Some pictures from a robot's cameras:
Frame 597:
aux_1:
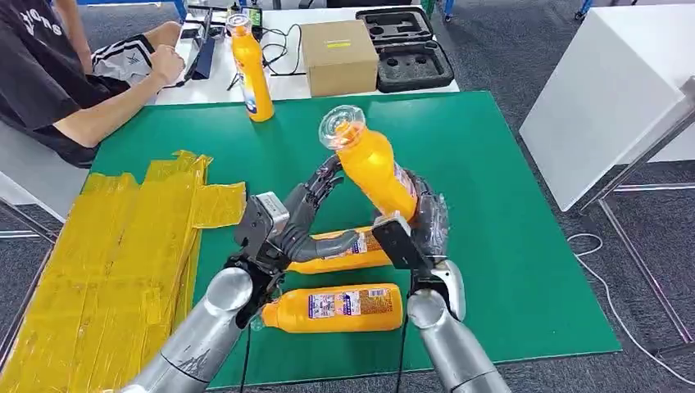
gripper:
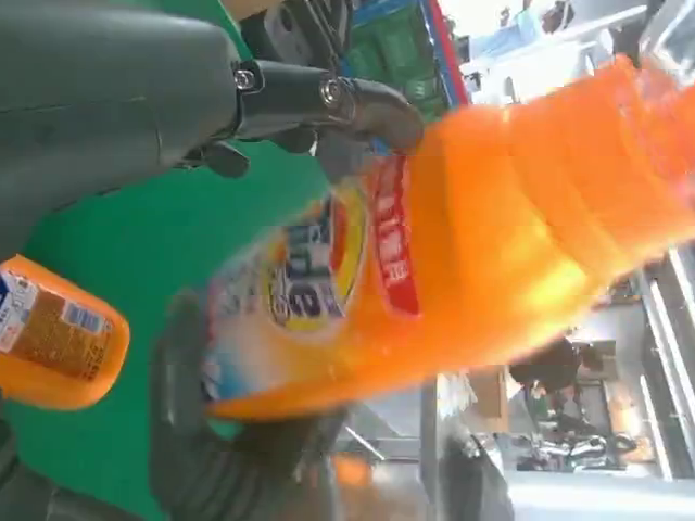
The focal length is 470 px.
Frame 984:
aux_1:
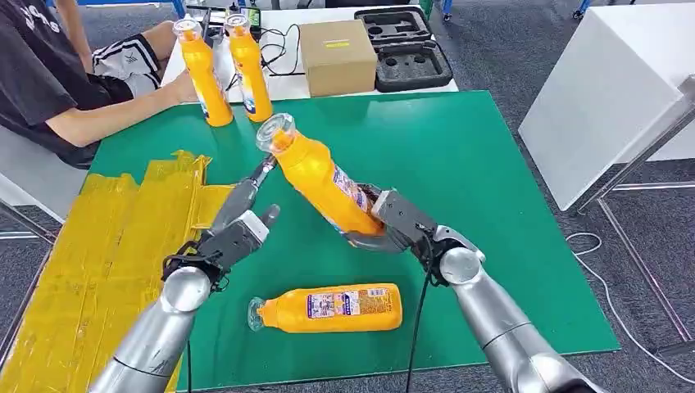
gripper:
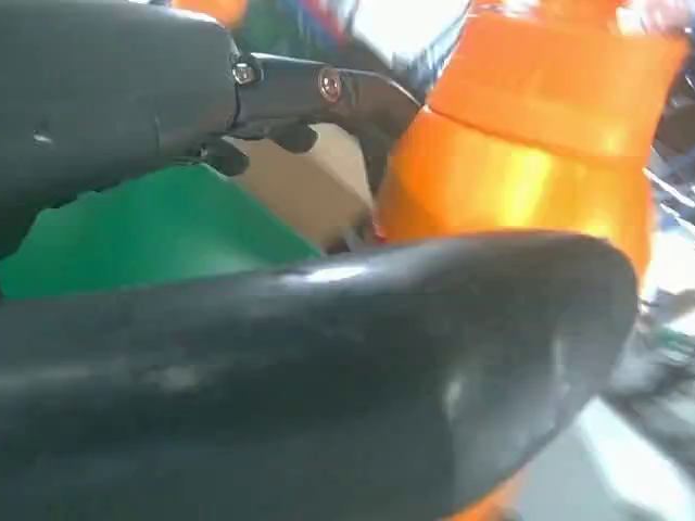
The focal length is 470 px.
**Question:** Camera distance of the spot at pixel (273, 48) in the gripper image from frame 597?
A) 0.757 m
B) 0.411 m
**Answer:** A) 0.757 m

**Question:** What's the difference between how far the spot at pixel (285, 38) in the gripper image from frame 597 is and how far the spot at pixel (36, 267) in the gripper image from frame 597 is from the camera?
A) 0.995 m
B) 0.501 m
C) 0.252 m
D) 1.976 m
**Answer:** B) 0.501 m

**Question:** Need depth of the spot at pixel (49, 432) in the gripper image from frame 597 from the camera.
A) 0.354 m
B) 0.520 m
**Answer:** A) 0.354 m

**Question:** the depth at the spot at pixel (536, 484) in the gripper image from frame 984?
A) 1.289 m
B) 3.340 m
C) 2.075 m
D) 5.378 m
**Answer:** A) 1.289 m

